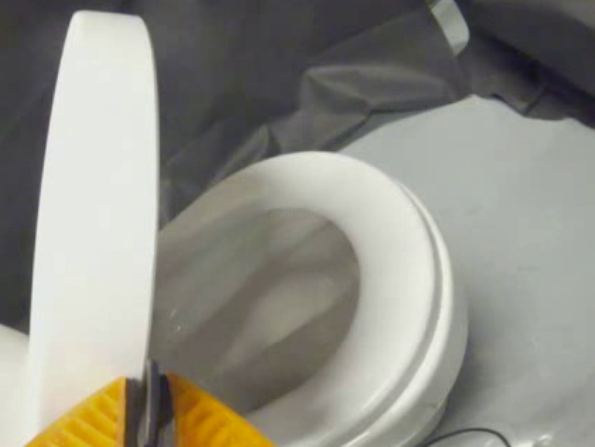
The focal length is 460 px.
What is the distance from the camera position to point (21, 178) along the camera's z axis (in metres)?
0.85

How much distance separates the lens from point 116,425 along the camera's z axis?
0.10 metres

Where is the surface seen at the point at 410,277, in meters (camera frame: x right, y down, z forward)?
(0.084, 0.044, 0.323)

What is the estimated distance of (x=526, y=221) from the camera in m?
0.69

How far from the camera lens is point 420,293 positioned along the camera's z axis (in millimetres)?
312

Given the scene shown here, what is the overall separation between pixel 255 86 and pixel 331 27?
0.806ft

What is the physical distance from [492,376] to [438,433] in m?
0.11

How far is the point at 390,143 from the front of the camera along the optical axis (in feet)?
3.38

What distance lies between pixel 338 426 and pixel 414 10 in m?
0.99

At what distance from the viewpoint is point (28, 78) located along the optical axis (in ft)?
2.43

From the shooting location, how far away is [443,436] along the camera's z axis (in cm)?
54.2

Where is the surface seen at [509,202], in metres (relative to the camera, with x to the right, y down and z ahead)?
(0.384, -0.034, 0.739)

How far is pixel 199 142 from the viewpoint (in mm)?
1056

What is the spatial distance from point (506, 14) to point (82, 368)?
753mm

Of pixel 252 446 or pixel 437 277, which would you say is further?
pixel 437 277

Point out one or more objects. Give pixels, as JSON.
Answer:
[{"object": "toilet lid", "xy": [93, 210]}]

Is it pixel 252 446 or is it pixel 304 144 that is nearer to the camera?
pixel 252 446

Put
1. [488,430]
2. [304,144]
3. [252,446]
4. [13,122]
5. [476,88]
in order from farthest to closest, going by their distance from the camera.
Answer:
1. [304,144]
2. [476,88]
3. [13,122]
4. [488,430]
5. [252,446]
